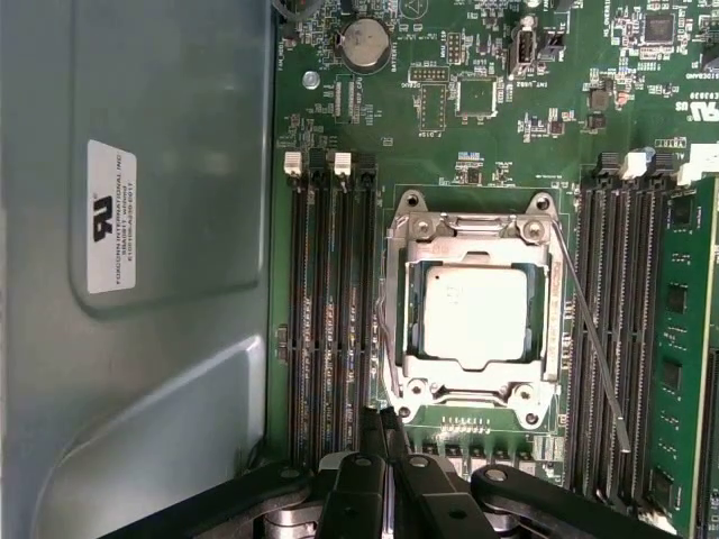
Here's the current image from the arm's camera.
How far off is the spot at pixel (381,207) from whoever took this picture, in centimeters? That's 20.0 cm.
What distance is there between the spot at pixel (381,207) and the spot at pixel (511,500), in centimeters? Best guess: 13.2 cm.
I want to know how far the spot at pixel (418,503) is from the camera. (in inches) The spot at pixel (418,503) sits about 3.7 in away.
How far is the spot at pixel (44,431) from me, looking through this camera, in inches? 3.1 in.
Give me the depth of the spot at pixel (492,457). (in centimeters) Estimated at 19.9 cm.
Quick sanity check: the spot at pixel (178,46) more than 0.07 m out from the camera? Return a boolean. True
